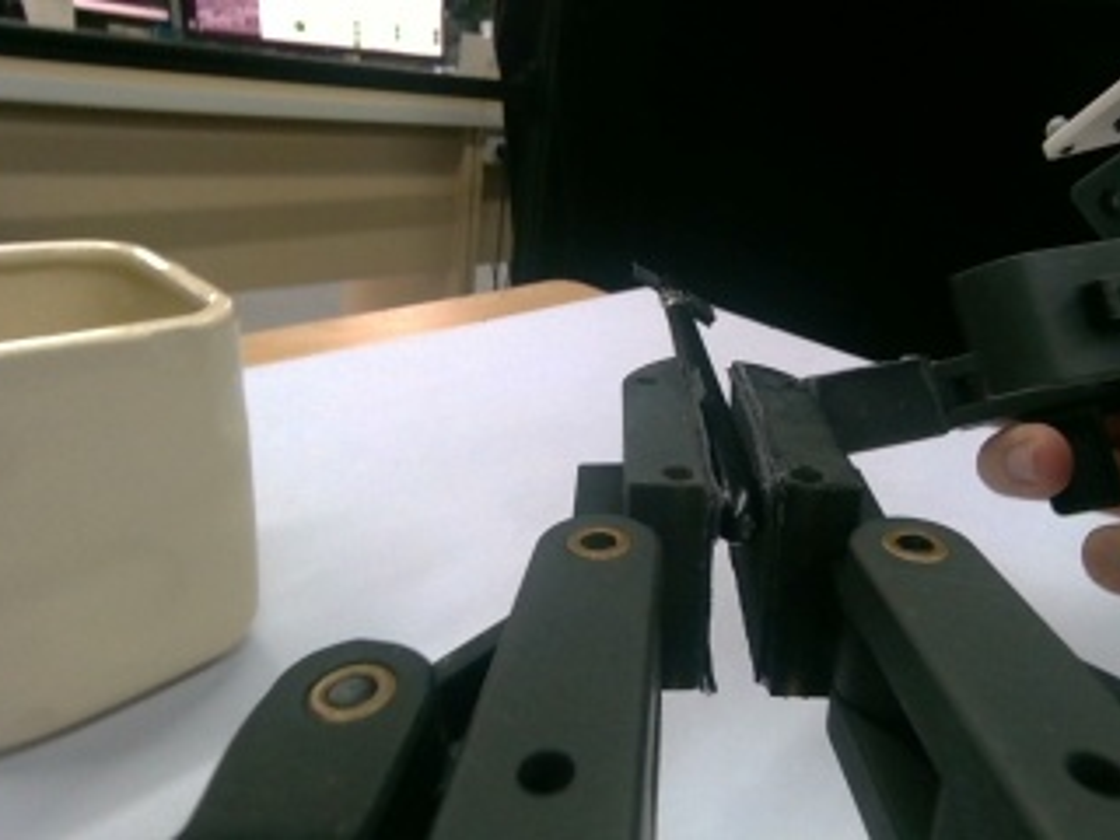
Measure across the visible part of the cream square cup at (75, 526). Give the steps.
Actual size ≈ 13.3 cm
Edges: (75, 243), (75, 722)
Apparent size = 722 - 243 = 479 px
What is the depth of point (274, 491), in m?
0.315
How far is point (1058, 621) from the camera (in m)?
0.307
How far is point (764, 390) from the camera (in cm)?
10.7
